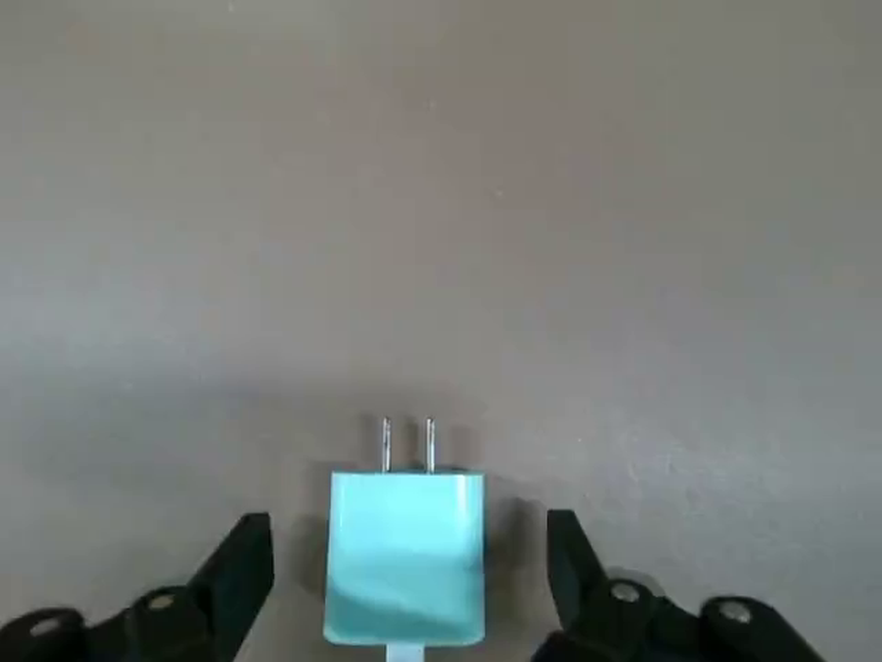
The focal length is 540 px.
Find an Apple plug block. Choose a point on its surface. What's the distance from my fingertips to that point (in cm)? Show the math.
Where the fingertips would meet: pixel (413, 520), depth ≈ 15.6 cm
Apple plug block: pixel (407, 564), depth ≈ 14.0 cm
Ahead = object depth - fingertip depth = 14.0 - 15.6 = -1.6 cm
Right of the fingertips ≈ -0.1 cm
Down from the fingertips ≈ 0.6 cm
Straight-line distance = √(ahead² + right² + down²) = √((-1.6)² + (-0.1)² + 0.6²) = 1.7 cm
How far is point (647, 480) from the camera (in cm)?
16.6
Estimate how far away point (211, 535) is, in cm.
16.4
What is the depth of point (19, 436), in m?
0.171
